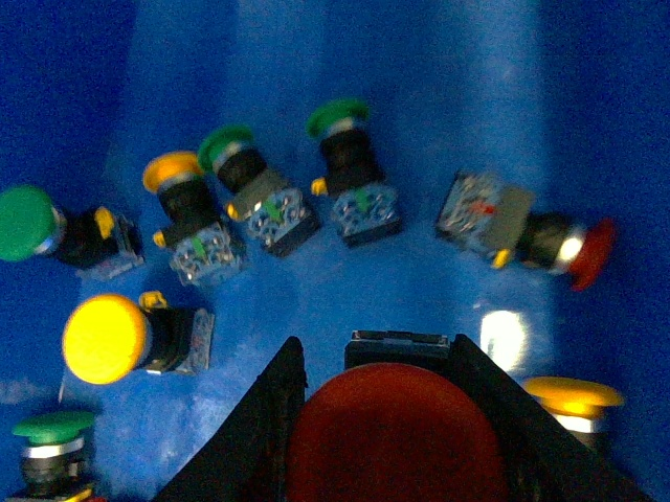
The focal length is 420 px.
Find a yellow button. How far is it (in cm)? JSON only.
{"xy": [106, 329], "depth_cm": 17.1}
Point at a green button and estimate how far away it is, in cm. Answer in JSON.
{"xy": [26, 208], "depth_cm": 19.2}
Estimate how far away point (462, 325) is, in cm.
21.7
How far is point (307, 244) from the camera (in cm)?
24.4
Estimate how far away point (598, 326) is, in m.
0.198
